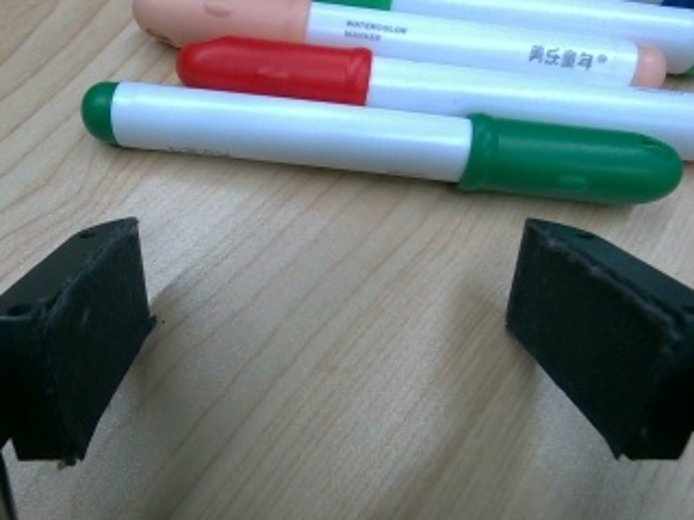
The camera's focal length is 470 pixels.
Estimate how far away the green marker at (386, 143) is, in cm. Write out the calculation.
True size ~ 13.3 cm
Endpoints: (84, 115), (682, 172)
Size in the image = sqrt((682 - 84)**2 + (172 - 115)**2) = 601 px
Depth = focal length * true size / size in the image = 470 * 13.3 / 601 = 10.4 cm
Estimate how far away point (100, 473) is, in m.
0.088
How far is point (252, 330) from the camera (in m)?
0.100
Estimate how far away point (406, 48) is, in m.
0.117
